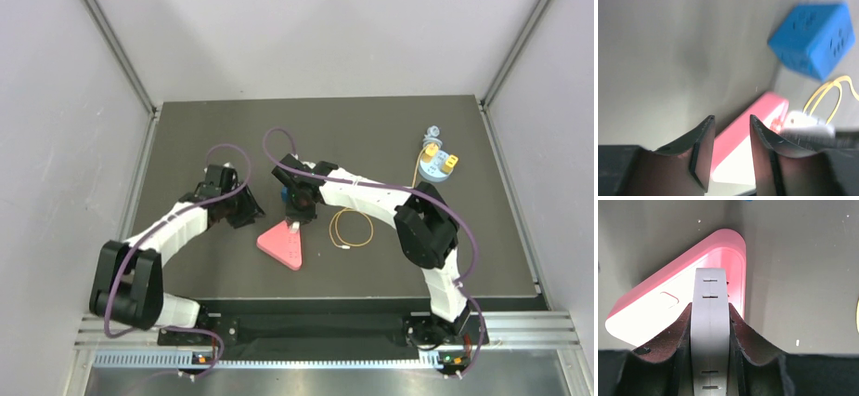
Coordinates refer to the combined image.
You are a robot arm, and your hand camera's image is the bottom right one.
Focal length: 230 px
Can you tell me the distance from the gripper's fingers to the pink wedge located at (671, 303)? In cm, please. approximately 3.5 centimetres
